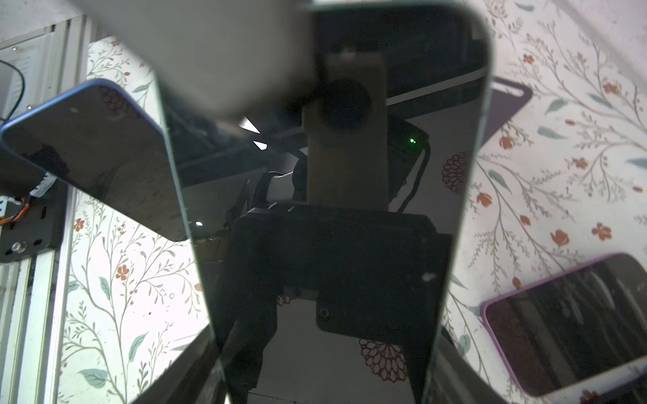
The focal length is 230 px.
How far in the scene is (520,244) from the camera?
22.7 centimetres

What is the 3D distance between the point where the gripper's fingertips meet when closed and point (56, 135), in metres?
0.191

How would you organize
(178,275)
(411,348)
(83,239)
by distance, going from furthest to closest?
(83,239) → (178,275) → (411,348)

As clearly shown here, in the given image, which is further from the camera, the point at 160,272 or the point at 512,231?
the point at 160,272

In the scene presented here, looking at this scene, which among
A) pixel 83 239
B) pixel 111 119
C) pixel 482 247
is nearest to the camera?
pixel 111 119

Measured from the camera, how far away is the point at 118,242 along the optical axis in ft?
0.886

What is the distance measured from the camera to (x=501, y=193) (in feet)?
0.803

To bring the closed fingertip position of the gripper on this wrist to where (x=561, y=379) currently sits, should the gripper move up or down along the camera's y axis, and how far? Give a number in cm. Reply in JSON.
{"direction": "down", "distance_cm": 9.1}

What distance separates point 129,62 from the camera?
1.201 ft

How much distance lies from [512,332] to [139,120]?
338mm

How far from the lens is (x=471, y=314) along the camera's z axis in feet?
0.698

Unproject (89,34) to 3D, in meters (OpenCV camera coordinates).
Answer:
(-0.409, -0.267, 0.399)

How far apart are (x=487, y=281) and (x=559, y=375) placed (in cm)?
7.8

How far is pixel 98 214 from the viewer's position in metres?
0.284

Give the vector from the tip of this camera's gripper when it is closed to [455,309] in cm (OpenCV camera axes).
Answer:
(12.9, 5.1, 12.1)

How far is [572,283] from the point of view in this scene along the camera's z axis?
8.04 inches

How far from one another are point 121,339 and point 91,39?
0.467 m

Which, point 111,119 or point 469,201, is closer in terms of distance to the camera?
point 111,119

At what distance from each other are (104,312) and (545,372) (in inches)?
16.78

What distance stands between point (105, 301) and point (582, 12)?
711 mm

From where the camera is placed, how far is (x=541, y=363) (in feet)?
0.624

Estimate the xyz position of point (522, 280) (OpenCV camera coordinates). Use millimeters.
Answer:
(194, 77, 217)

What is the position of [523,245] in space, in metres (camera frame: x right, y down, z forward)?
(0.203, 0.047, 0.227)

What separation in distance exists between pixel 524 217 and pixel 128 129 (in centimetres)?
35.8

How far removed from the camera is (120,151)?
0.531ft

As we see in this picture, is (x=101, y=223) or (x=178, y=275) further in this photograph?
(x=101, y=223)

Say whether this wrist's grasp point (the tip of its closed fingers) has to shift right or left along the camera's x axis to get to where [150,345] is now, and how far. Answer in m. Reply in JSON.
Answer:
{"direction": "left", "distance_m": 0.174}
